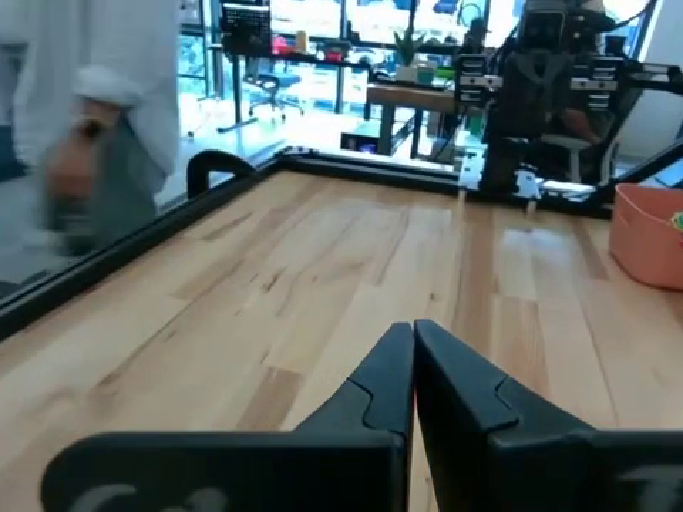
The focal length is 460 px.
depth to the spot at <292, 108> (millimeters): 4247
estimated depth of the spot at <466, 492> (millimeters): 66
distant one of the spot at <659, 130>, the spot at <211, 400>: spot at <659, 130>
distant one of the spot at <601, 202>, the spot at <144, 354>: spot at <601, 202>
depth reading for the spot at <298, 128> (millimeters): 4243
